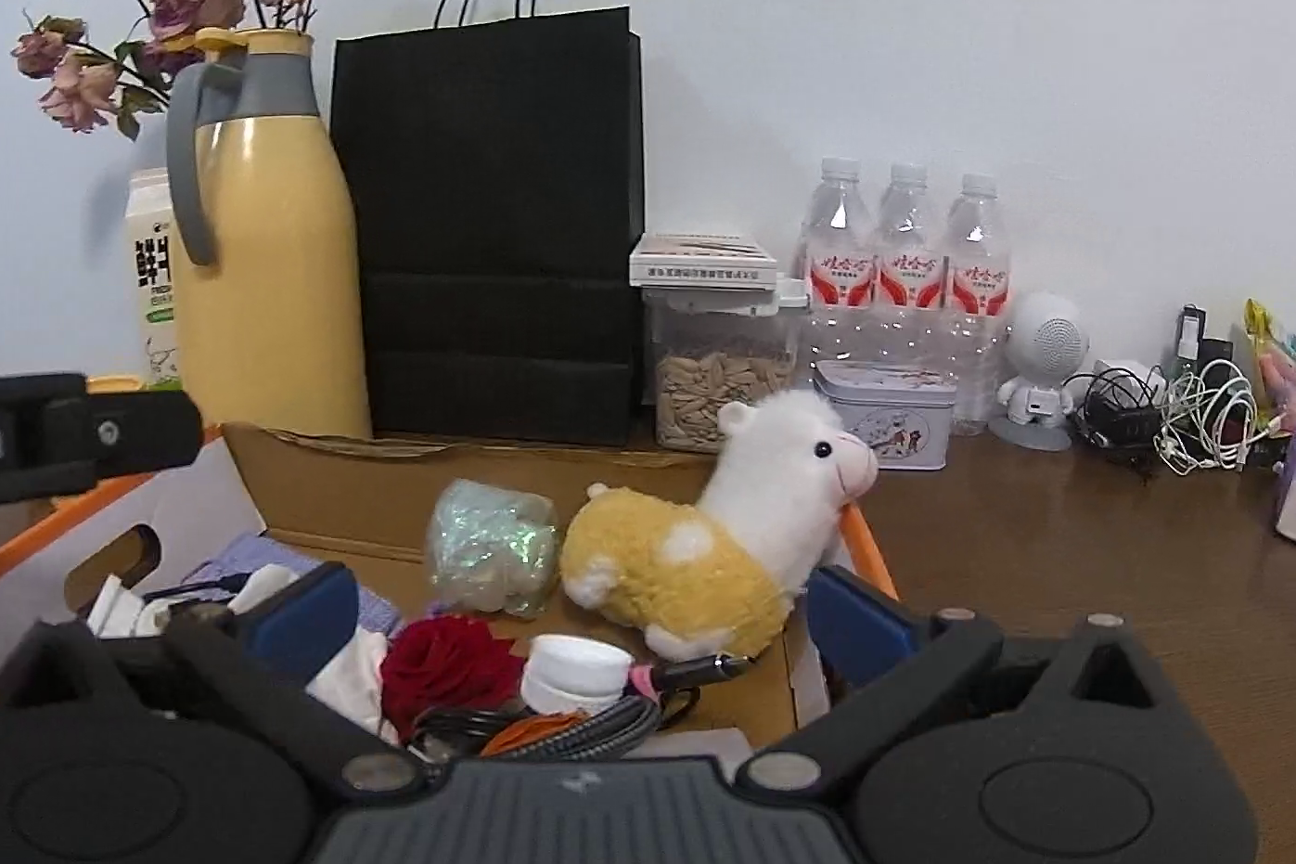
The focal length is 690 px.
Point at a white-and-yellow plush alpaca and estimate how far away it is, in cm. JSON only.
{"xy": [710, 576], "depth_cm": 24.3}
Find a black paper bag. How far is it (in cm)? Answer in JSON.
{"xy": [488, 148], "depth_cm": 49.0}
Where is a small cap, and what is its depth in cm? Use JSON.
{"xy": [833, 165], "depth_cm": 52.1}
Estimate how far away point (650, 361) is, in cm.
53.2
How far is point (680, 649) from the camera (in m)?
0.239
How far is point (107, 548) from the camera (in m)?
0.256
